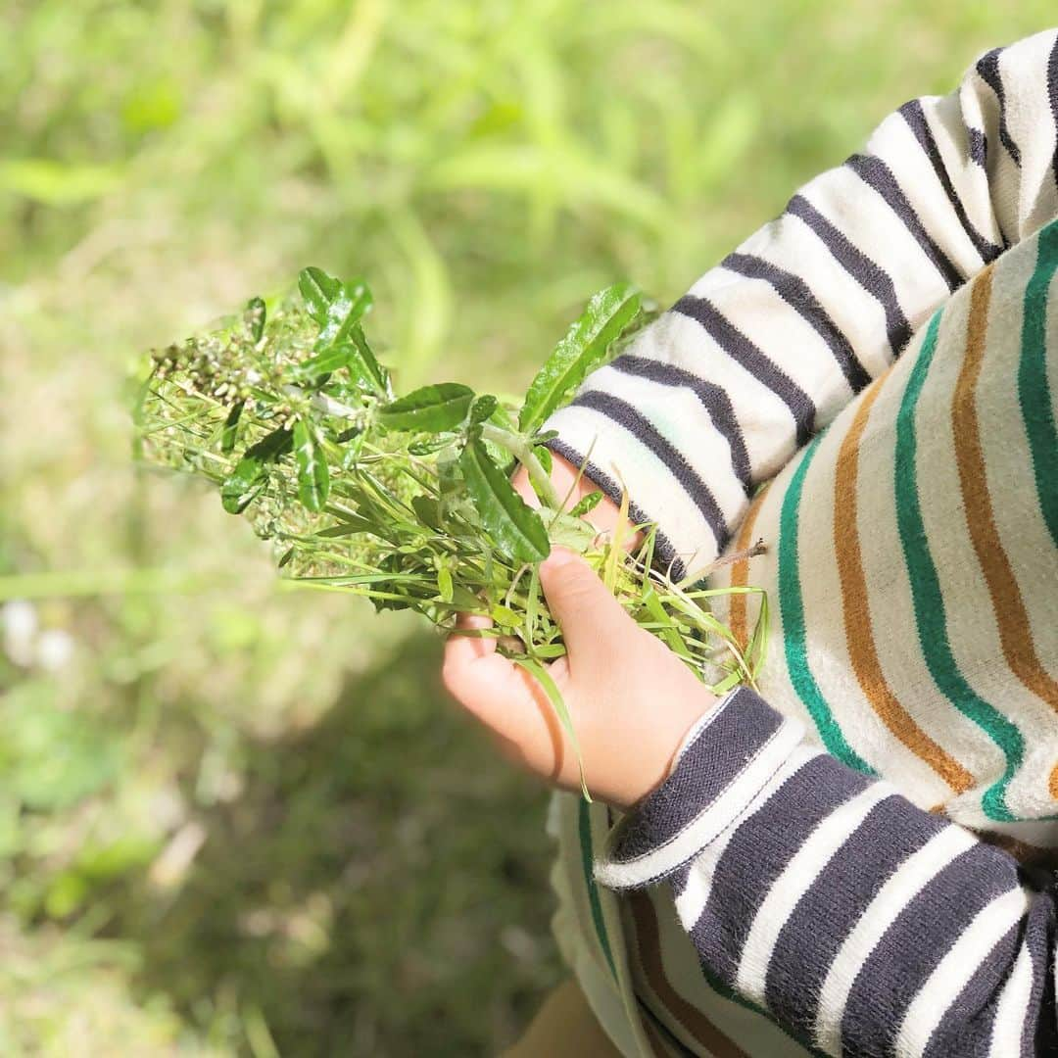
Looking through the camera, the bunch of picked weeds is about 46 cm away.
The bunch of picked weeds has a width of 10 cm.
